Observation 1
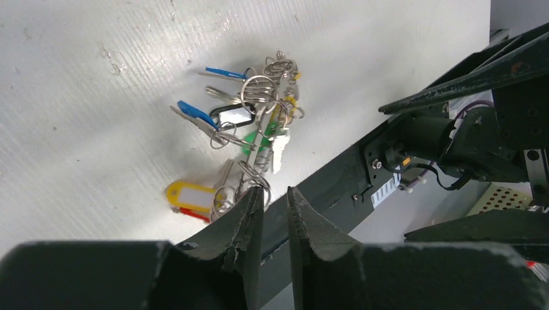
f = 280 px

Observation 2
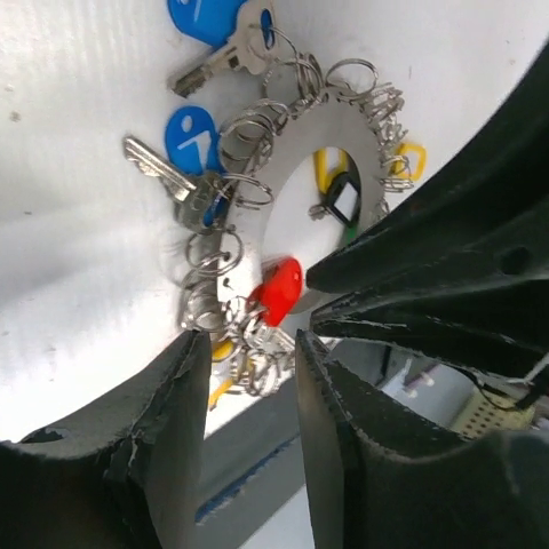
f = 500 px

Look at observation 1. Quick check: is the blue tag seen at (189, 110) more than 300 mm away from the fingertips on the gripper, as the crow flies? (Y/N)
N

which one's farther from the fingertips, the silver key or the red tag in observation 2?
the red tag

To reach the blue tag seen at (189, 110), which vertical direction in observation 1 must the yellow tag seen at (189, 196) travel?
up

